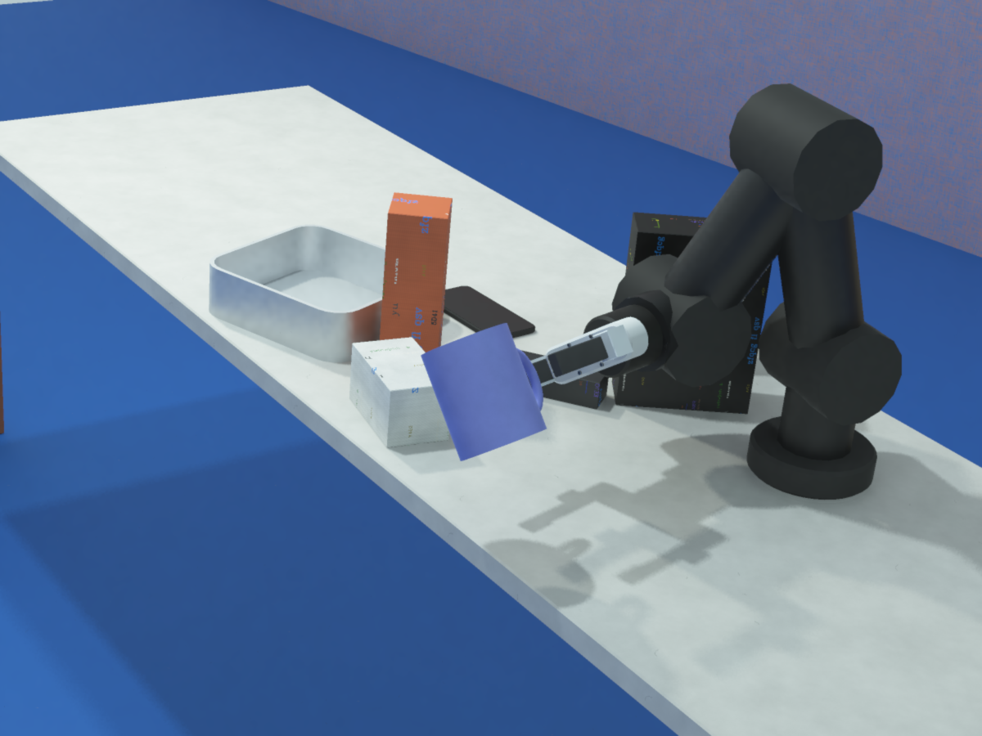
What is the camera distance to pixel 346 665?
3.017 metres

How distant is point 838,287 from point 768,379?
0.376 m

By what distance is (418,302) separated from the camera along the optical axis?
2.163 meters

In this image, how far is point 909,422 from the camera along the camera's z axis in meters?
4.013

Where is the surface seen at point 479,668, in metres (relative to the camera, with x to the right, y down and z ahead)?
(-0.018, 0.496, 3.040)

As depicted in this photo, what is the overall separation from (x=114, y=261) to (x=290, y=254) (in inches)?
9.92

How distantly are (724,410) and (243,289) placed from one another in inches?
23.83

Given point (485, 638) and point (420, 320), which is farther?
point (485, 638)

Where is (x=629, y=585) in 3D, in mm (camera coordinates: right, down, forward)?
(137, 215, 1822)

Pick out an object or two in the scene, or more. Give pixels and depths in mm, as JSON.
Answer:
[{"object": "bin", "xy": [306, 276], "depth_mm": 2444}, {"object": "mug", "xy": [485, 391], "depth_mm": 1760}]

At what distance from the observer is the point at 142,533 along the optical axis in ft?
10.933

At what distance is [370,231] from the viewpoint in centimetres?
262.1

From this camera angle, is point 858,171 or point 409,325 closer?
point 858,171

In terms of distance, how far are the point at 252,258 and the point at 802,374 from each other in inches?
30.42

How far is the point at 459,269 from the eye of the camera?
8.267 feet

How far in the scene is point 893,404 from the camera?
4088 millimetres

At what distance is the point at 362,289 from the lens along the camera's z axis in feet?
7.950
